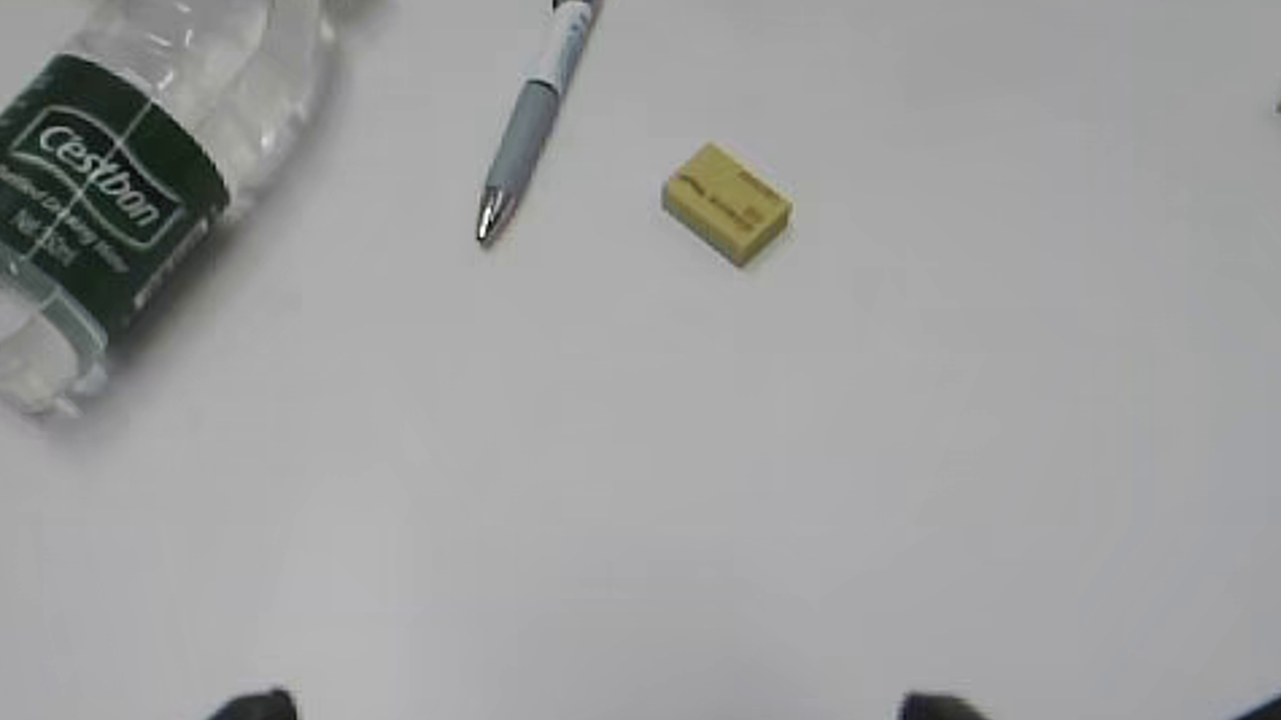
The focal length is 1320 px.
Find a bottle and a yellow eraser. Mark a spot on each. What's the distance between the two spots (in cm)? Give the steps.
Bottle: at (144, 138), depth ≈ 34.3 cm
Yellow eraser: at (718, 200), depth ≈ 37.8 cm
Difference in the image plane ≈ 15.2 cm
Depth difference = 37.8 - 34.3 = 3.5 cm
Total distance = sqrt(difference in the image plane^2 + depth difference^2) = sqrt(15.2^2 + 3.5^2) = 15.6 cm
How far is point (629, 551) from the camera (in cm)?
34.7
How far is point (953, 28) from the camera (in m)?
0.412
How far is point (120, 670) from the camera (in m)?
0.339
